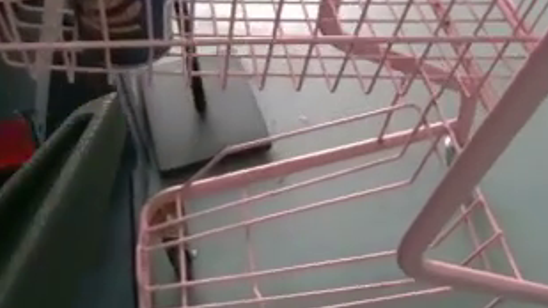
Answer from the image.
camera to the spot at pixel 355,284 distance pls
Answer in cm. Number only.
97.2
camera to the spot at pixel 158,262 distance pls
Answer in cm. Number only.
97.0
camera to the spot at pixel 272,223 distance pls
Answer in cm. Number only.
103.8
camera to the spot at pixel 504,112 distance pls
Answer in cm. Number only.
39.6
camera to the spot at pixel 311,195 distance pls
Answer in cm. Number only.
107.6
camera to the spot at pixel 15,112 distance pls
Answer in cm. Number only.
51.6
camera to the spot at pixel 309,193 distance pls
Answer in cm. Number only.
107.8
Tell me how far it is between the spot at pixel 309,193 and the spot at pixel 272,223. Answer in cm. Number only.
9.4
